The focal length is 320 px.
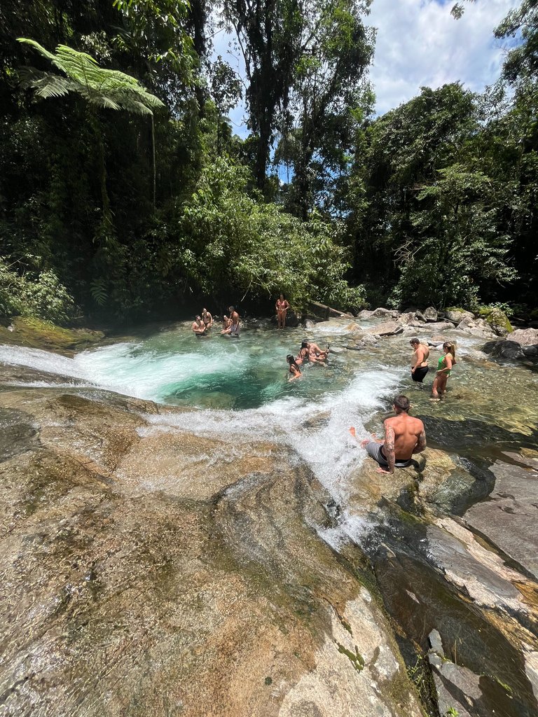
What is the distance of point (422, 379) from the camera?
7922 mm

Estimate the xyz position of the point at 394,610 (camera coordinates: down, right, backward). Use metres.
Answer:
(1.99, 0.99, -2.49)

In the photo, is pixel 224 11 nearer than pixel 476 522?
No

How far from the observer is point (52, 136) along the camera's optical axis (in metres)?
11.6

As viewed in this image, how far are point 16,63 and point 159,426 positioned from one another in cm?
1541

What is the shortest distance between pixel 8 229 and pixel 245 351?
9.04 meters

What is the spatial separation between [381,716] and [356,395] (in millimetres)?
5830

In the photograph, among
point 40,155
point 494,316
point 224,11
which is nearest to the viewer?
point 40,155

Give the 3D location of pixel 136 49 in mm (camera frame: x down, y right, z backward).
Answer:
(-11995, -5121, -12227)

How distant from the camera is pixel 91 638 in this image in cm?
196

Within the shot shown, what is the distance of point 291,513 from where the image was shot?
340cm

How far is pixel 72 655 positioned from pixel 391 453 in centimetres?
382

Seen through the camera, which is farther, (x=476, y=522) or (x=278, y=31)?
(x=278, y=31)

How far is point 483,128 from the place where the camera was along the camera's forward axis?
52.3ft

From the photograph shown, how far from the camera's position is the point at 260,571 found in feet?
8.49

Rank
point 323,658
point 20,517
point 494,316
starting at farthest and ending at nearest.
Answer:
point 494,316 → point 20,517 → point 323,658

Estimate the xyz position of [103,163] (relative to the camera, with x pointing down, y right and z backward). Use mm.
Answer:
(-7373, -6261, -11914)

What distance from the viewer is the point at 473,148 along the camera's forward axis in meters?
15.6

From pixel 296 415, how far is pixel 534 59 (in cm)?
1974

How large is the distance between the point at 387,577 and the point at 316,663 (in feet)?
3.58

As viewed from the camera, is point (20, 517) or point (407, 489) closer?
point (20, 517)

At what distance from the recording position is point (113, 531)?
2650mm

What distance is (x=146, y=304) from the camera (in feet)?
46.2
